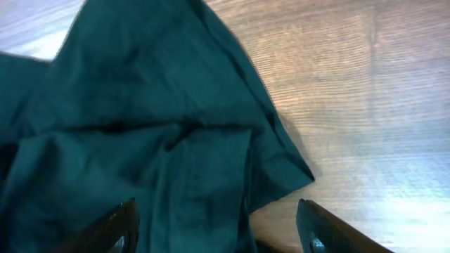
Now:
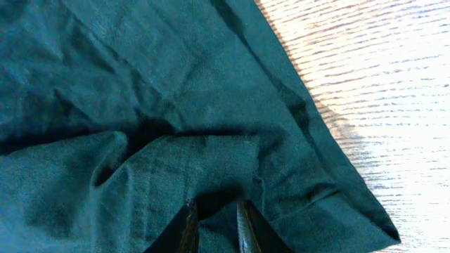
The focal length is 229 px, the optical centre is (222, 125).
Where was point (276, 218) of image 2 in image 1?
[255, 173]
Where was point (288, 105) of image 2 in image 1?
[265, 114]
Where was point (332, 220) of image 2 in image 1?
[283, 174]
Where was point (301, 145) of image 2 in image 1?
[270, 134]
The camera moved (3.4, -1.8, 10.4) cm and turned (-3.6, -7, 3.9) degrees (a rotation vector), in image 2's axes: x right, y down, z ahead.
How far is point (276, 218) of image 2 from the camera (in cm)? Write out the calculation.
Same point in image 1: (255, 173)
Lens distortion: small
With the camera's turn undone = (255, 173) rotated by (3.6, 7, -3.9) degrees = (286, 156)
Disparity in y = 156 − 218 = -62 px
Pixels from centre = 156 − 125 = 31 px
Depth = (focal length × move down − pixels from centre × move ahead) ÷ disparity = (229 × (-1.8) − 31 × 10.4) ÷ (-62) = (-412.2 − 322.4) ÷ (-62) = -734.6 ÷ (-62) = 11.8 cm
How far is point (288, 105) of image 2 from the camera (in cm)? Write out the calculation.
Same point in image 1: (265, 114)
Lens distortion: small
With the camera's turn undone = (265, 114) rotated by (3.6, 7, -3.9) degrees = (294, 95)
Disparity in y = 95 − 105 = -10 px
Pixels from centre = 95 − 125 = -30 px
Depth = (focal length × move down − pixels from centre × move ahead) ÷ disparity = (229 × (-1.8) − (-30) × 10.4) ÷ (-10) = (-412.2 − (-312)) ÷ (-10) = -100.2 ÷ (-10) = 10.0 cm
